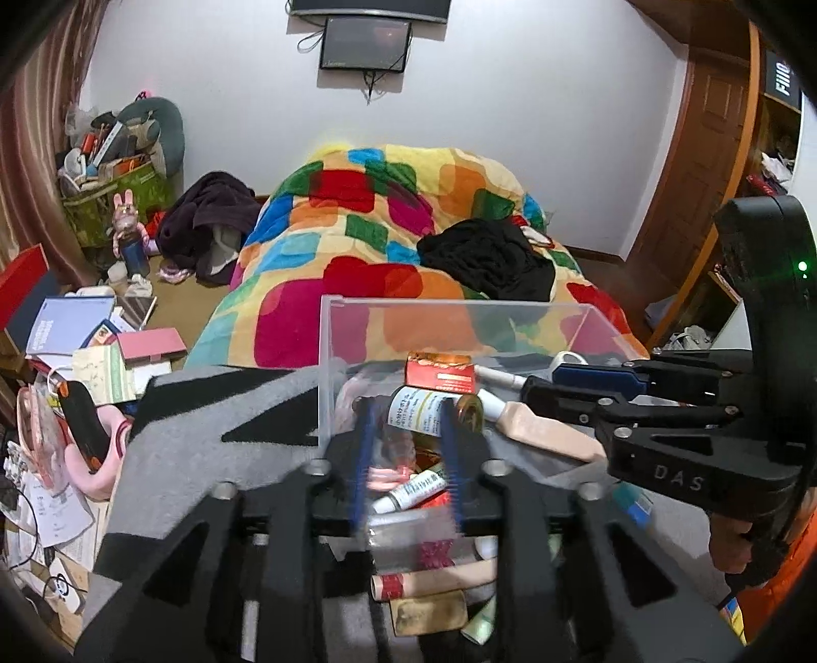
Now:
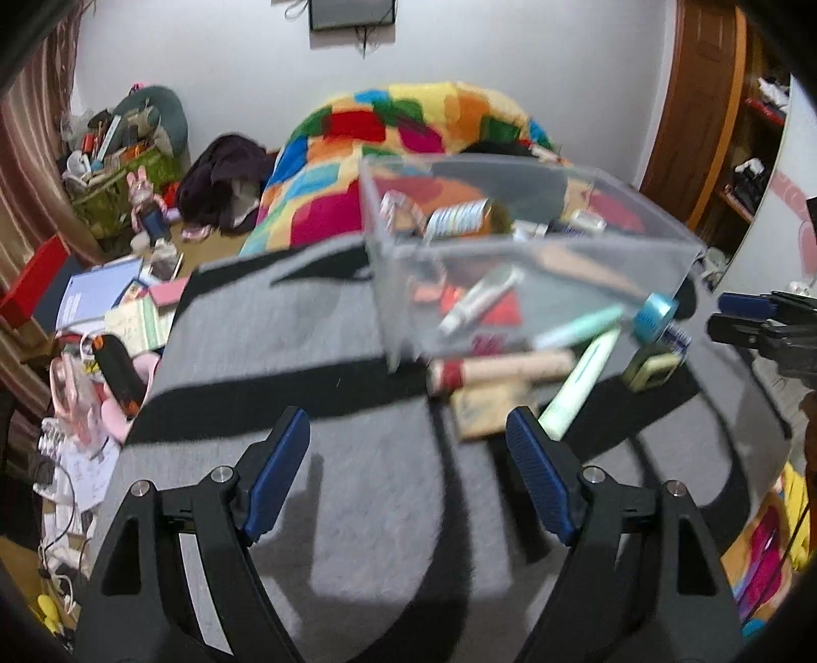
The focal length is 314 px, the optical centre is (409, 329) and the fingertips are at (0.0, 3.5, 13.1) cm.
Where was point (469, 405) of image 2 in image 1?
[406, 612]
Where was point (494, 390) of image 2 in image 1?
[431, 602]
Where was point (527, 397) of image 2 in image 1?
[461, 609]
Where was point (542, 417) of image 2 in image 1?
[469, 626]
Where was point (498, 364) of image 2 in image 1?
[437, 581]
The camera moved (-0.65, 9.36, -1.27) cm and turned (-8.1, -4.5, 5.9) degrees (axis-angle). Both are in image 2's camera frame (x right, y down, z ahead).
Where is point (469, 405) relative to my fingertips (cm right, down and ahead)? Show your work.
In image 1: (406, 612)
Lens distortion: too large to triangulate
Depth ≈ 14.5 cm
Right of the camera ≈ 2.9 cm
Down from the camera ≈ 3.6 cm
From the fingertips = (right, down, depth) - fingertips = (2.9, 3.6, 14.5) - (0.0, 3.5, 13.1) = (2.9, 0.1, 1.4) cm
Would the fingertips close on that exact spot? maybe
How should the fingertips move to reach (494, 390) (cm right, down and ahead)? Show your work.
In image 1: (431, 602)
Lens distortion: too large to triangulate
Depth ≈ 14.8 cm
Right of the camera ≈ 4.2 cm
Down from the camera ≈ 3.0 cm
From the fingertips = (right, down, depth) - fingertips = (4.2, 3.0, 14.8) - (0.0, 3.5, 13.1) = (4.2, -0.5, 1.7) cm
Would the fingertips close on that exact spot? no
